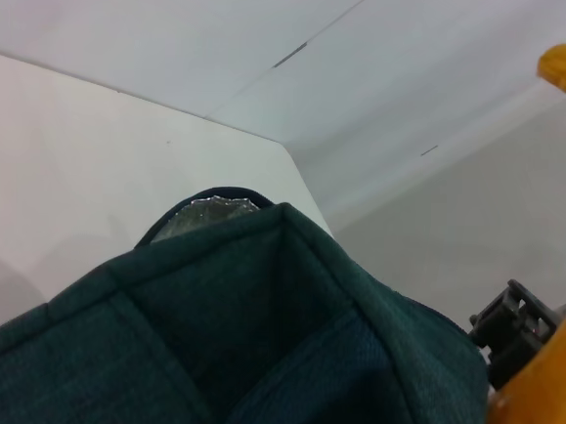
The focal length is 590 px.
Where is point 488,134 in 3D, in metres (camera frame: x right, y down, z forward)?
(0.460, -0.175, 1.343)

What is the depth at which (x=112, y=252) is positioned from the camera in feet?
1.361

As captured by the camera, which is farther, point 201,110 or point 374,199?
point 374,199

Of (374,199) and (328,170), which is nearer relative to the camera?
(328,170)

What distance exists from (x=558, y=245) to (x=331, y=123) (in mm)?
850

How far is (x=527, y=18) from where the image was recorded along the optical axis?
778mm

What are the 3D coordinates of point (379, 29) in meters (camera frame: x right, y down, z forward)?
(0.102, -0.193, 0.634)

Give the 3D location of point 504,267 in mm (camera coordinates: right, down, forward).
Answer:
(541, 135, 1462)

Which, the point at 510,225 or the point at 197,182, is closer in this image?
the point at 197,182

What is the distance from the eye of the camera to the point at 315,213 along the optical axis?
0.837 metres

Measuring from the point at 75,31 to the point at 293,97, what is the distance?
312 millimetres

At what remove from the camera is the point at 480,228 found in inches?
58.13

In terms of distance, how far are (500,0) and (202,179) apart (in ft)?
1.328

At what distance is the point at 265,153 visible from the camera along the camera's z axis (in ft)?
2.583

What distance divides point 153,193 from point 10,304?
0.194m

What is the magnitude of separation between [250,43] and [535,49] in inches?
21.95

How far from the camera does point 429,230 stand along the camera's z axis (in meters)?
1.516

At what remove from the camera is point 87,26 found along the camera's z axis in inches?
17.25

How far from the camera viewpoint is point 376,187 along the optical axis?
133.6cm

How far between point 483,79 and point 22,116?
73.8 centimetres

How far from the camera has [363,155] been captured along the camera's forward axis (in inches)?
41.68

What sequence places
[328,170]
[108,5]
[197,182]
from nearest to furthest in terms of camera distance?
1. [108,5]
2. [197,182]
3. [328,170]

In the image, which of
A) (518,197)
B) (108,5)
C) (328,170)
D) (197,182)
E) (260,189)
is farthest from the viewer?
(518,197)
